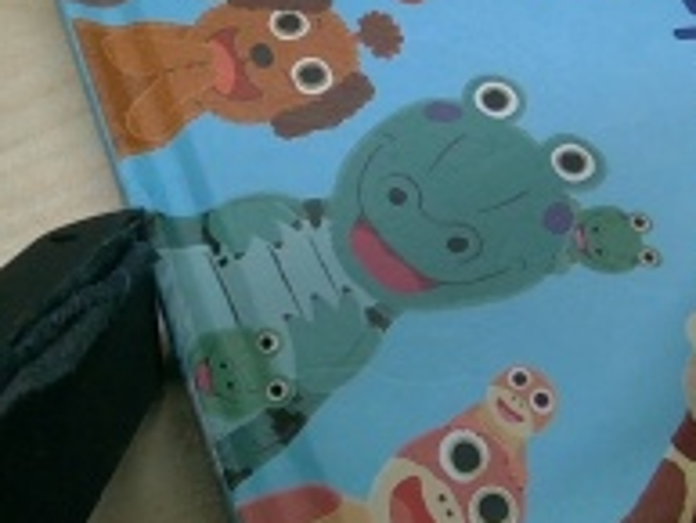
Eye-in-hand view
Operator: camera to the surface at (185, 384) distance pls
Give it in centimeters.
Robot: 9.4 centimeters.
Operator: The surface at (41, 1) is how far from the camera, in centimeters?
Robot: 12.7 centimeters.
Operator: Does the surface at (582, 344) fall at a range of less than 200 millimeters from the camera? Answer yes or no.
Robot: Yes.
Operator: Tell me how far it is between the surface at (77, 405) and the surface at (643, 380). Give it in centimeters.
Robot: 6.3 centimeters.
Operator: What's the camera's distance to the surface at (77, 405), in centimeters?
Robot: 7.6 centimeters.
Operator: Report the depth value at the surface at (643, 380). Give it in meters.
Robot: 0.093 meters.
